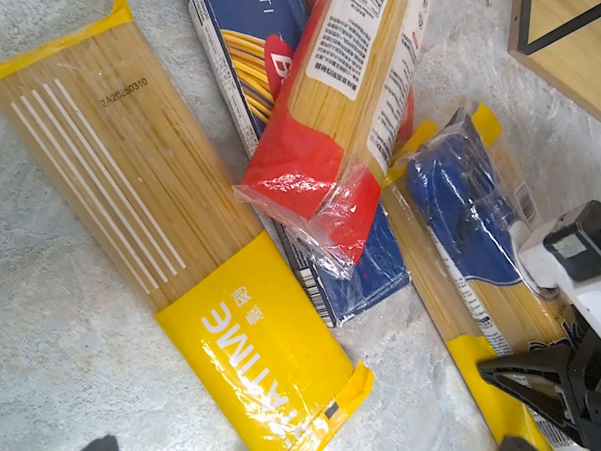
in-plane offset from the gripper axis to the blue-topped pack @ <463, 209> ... 9.4 cm right; 2.3 cm down
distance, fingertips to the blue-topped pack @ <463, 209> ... 19.2 cm
